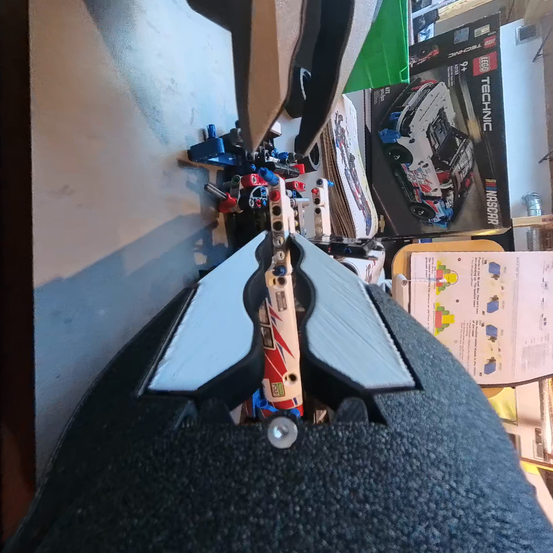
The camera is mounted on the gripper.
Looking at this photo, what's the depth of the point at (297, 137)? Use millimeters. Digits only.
140
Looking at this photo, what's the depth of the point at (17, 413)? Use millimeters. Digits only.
100
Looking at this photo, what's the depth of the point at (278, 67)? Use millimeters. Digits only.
92
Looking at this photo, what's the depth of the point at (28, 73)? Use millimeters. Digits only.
96
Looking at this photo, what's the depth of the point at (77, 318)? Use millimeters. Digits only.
111
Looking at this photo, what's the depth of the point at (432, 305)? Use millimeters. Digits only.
549
